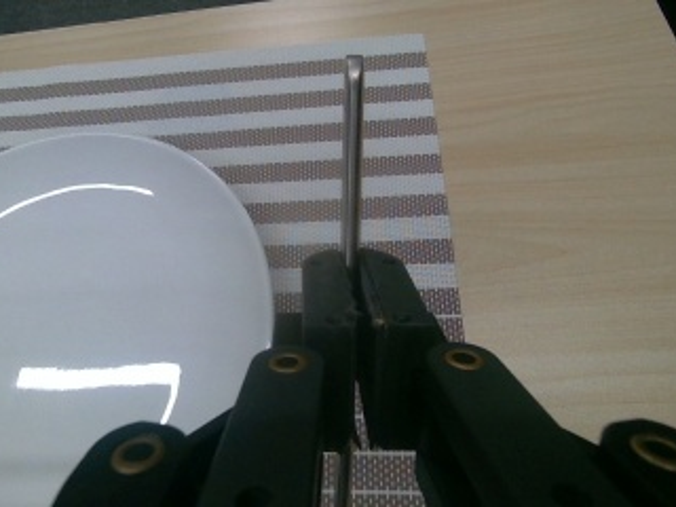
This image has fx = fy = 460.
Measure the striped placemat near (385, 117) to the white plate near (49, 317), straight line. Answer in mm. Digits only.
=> 183
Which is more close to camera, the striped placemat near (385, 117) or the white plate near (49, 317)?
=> white plate
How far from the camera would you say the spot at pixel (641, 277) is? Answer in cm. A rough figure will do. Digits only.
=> 19
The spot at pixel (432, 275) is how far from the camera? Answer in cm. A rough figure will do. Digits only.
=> 19
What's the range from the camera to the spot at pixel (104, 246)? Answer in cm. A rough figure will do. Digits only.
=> 20
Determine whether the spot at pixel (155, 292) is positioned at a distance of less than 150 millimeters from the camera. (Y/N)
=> N
